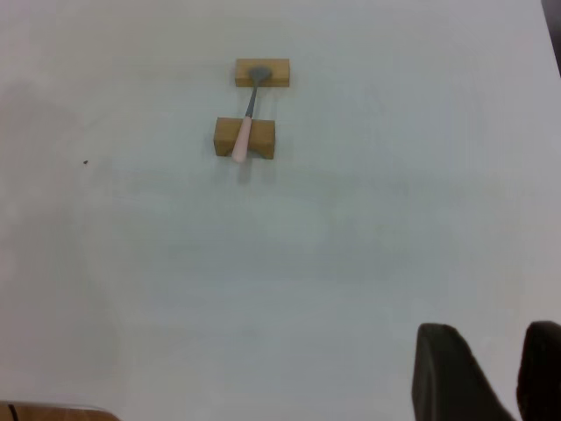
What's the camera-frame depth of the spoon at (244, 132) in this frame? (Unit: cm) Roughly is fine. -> Roughly 56 cm.
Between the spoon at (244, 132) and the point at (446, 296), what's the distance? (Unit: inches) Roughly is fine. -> Just about 10 in.
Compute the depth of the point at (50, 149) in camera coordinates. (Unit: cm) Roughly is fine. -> 58 cm, roughly.
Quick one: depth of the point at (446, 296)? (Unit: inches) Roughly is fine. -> The depth is 20 in.
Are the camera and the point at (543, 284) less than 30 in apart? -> yes
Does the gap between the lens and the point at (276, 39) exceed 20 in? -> yes
